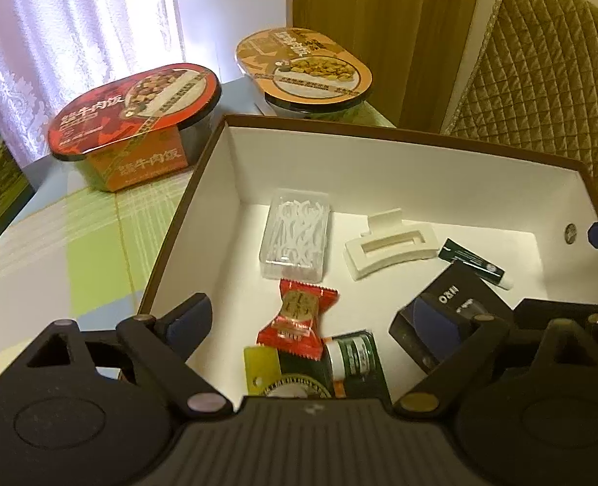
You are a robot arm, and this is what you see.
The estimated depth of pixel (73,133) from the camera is 32.1 centimetres.
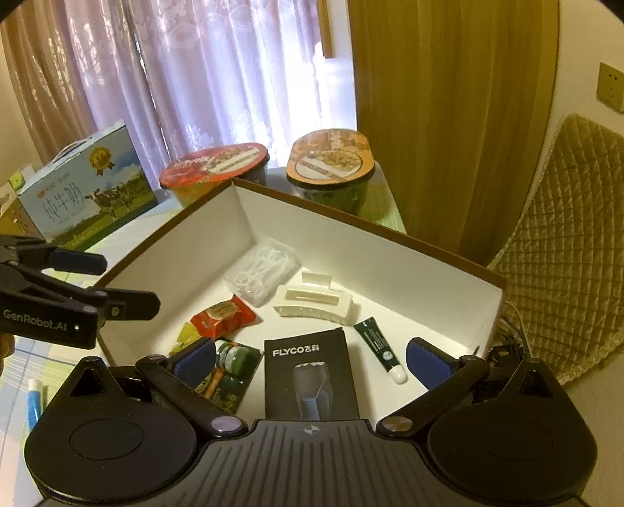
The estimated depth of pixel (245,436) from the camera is 5.2 centimetres.
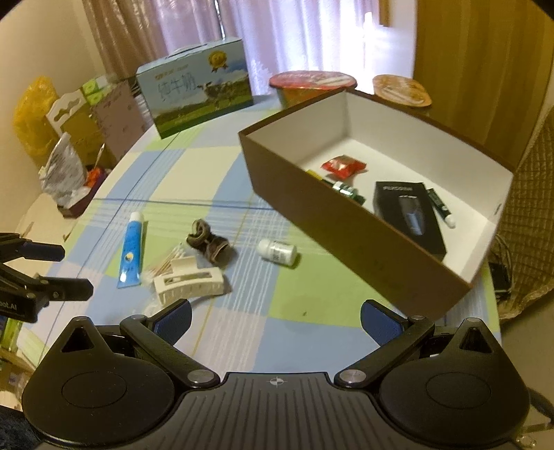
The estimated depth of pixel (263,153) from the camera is 31.4 centimetres.
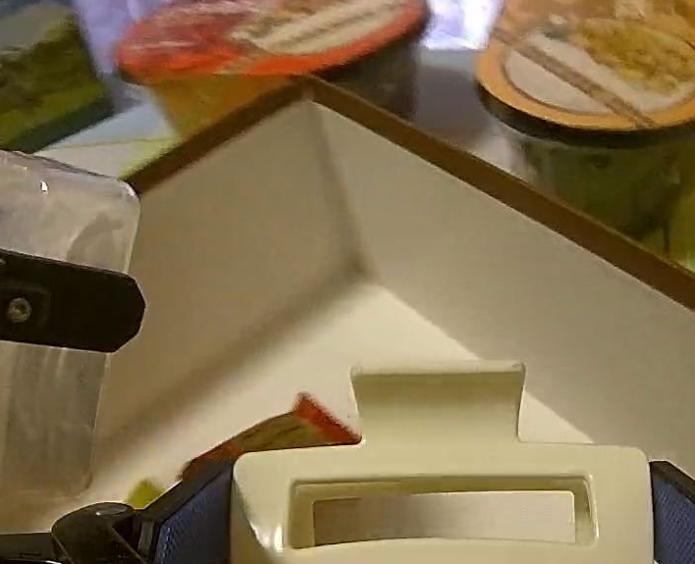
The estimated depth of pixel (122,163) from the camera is 50.6 centimetres.
